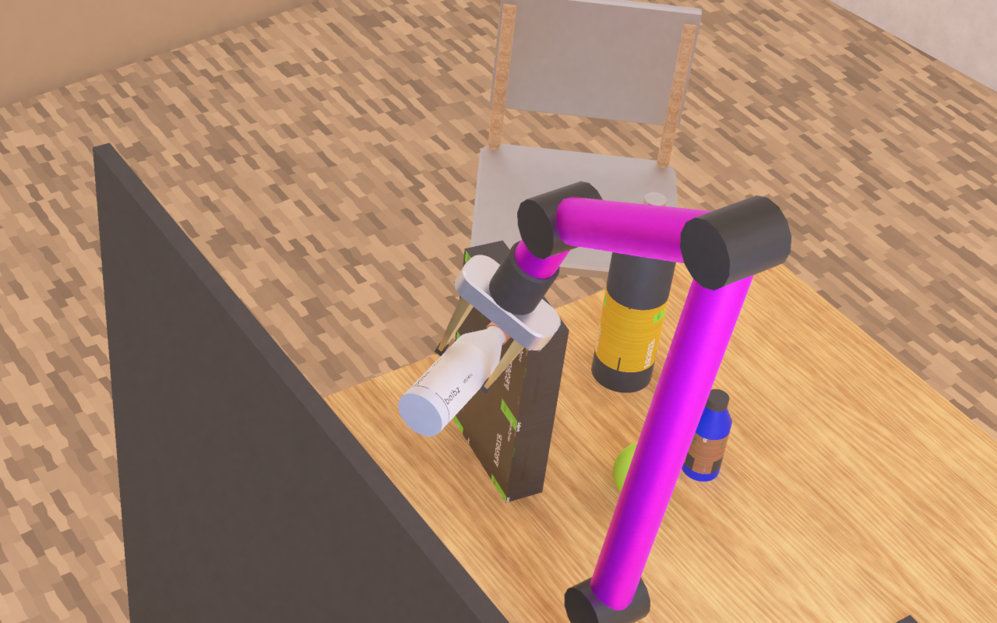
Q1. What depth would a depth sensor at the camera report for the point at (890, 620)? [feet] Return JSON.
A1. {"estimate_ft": 6.6}

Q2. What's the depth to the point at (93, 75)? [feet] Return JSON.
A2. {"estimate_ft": 14.7}

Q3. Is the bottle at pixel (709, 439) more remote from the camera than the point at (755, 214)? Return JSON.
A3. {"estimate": true}

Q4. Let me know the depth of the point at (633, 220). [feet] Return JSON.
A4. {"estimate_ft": 5.0}

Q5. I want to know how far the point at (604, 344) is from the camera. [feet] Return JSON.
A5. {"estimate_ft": 7.4}

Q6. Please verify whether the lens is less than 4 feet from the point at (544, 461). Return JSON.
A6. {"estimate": false}

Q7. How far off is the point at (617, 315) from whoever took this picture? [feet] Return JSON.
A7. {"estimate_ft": 7.3}

